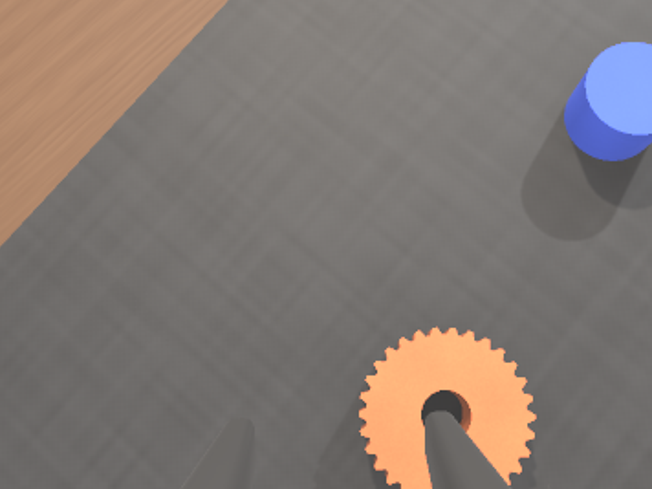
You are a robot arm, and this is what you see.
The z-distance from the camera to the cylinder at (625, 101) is 19.2 cm.
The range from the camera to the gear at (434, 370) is 18.5 cm.
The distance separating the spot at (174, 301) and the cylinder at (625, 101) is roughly 14.5 cm.
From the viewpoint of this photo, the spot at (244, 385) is 20.8 cm away.
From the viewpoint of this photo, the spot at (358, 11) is 22.9 cm away.
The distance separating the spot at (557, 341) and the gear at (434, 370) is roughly 4.4 cm.
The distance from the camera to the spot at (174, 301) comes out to 21.5 cm.
